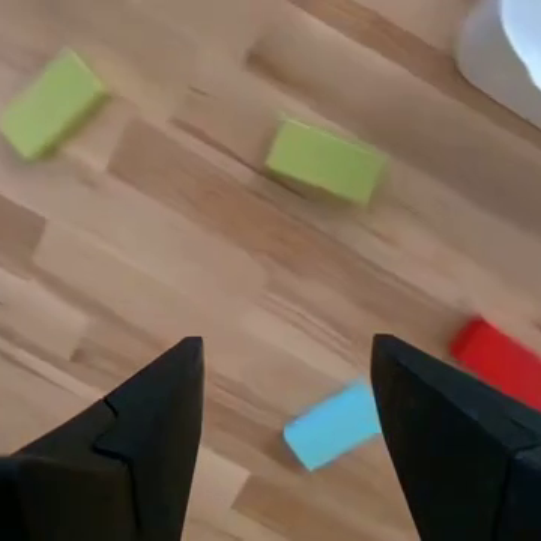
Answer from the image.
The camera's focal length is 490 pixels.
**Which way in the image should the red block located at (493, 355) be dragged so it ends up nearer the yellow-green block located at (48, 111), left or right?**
left

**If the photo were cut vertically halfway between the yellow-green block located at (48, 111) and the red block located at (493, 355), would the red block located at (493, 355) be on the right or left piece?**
right

